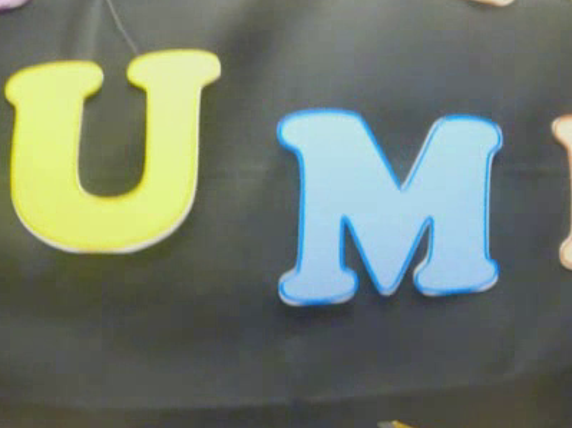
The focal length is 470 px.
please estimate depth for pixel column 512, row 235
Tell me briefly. In this image, the depth of pixel column 512, row 235 is roughly 694 mm.
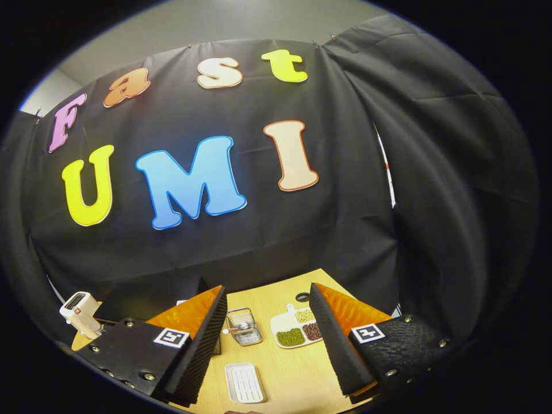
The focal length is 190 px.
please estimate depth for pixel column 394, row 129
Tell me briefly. In this image, the depth of pixel column 394, row 129 is roughly 591 mm.
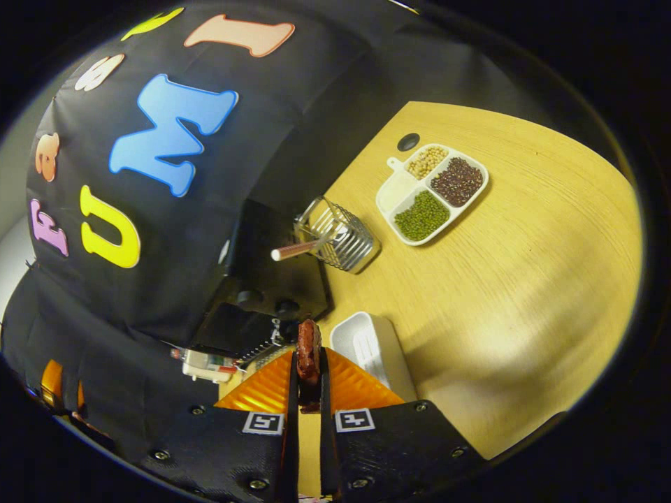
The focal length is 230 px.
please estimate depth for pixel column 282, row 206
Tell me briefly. In this image, the depth of pixel column 282, row 206 is roughly 553 mm.
